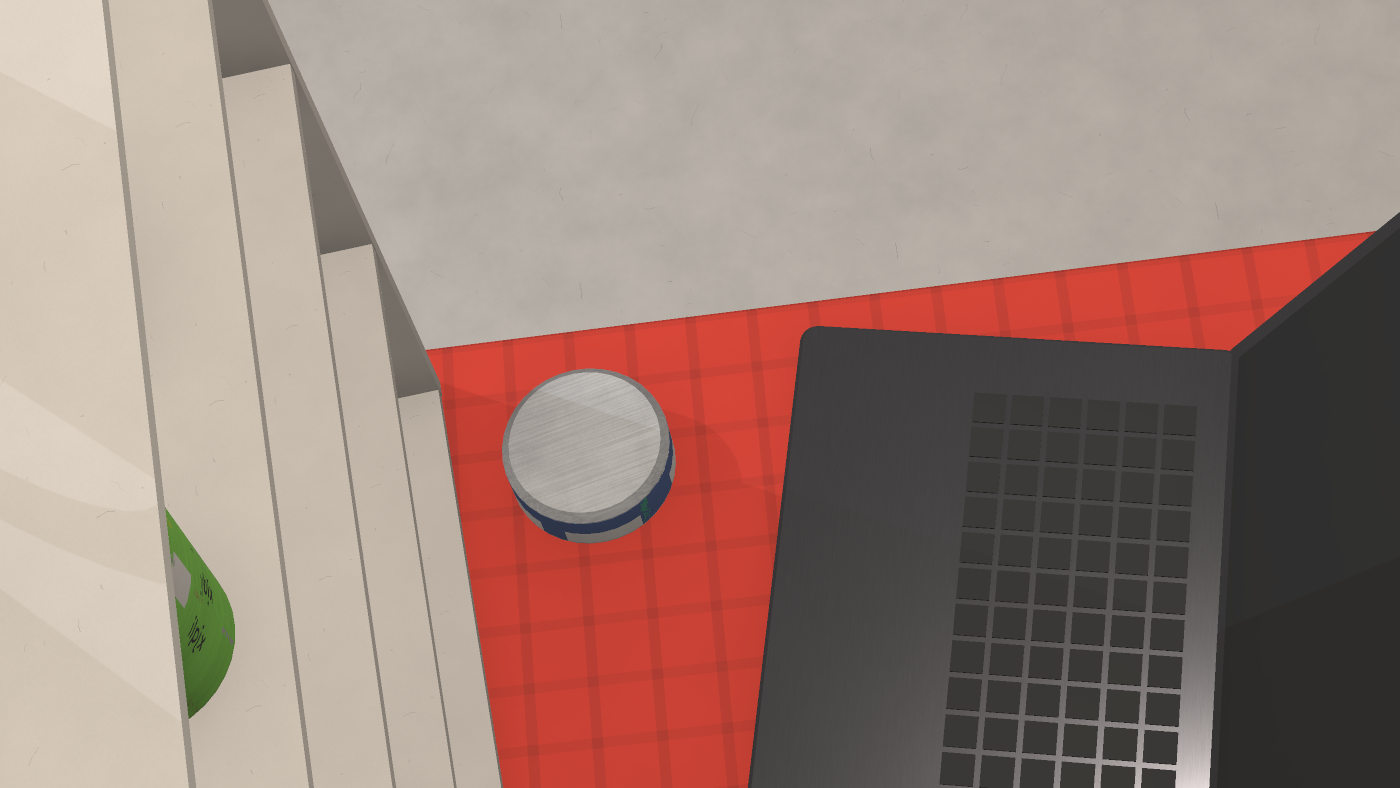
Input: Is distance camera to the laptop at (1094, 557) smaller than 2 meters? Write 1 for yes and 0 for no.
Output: 1
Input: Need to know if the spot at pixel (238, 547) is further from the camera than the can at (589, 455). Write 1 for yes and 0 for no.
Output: 0
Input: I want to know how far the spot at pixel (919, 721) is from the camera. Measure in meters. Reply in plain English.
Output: Somewhere near 1.44 meters.
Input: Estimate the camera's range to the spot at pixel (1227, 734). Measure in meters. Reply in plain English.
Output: Its depth is about 1.41 meters.
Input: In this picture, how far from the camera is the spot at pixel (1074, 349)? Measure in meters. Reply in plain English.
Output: It's about 1.52 meters away.
